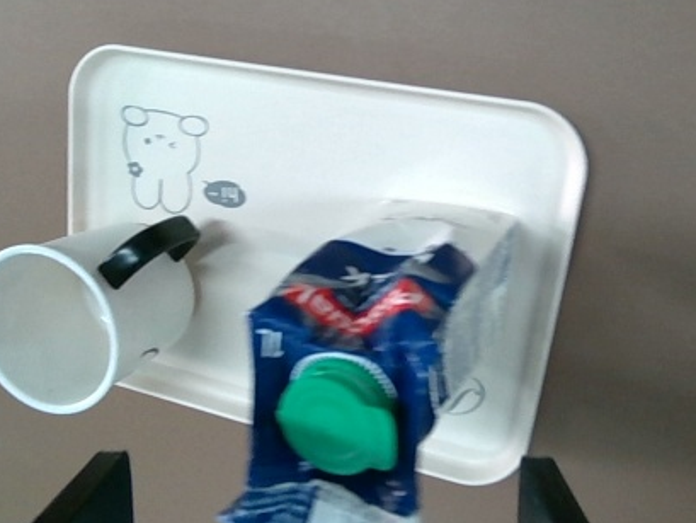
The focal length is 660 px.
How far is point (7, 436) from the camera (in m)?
0.494
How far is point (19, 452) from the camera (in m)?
0.494
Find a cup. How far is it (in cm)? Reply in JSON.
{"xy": [70, 310], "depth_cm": 40.8}
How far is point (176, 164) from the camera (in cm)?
40.1
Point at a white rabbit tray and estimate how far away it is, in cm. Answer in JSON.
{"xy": [274, 157], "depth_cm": 38.2}
